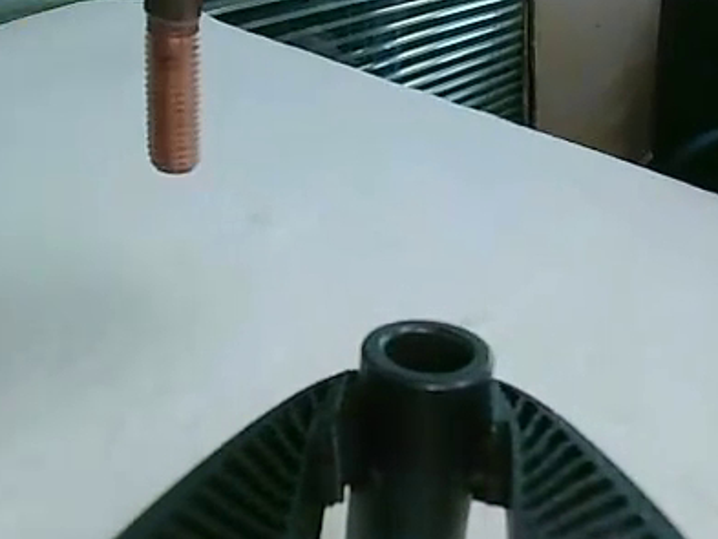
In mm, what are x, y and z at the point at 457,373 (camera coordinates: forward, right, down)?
(118, 14, 15)

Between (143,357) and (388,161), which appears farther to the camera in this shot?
(388,161)

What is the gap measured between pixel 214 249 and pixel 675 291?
8.63 inches

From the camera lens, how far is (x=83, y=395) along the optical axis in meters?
0.31

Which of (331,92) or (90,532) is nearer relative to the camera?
(90,532)

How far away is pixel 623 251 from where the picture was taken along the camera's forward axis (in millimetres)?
417

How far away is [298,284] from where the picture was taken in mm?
371

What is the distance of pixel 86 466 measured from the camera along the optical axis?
0.28 meters

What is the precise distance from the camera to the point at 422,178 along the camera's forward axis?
47.8 cm

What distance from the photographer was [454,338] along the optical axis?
130 millimetres

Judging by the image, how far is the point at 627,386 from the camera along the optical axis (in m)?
0.33

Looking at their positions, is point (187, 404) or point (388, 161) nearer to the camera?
point (187, 404)

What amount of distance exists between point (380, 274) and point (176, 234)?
0.322 ft

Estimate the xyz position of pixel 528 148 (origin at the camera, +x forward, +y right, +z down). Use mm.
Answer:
(519, 108, -77)

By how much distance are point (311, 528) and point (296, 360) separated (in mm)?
219

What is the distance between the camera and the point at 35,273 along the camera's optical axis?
0.37 m

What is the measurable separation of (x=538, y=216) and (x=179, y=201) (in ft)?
0.62
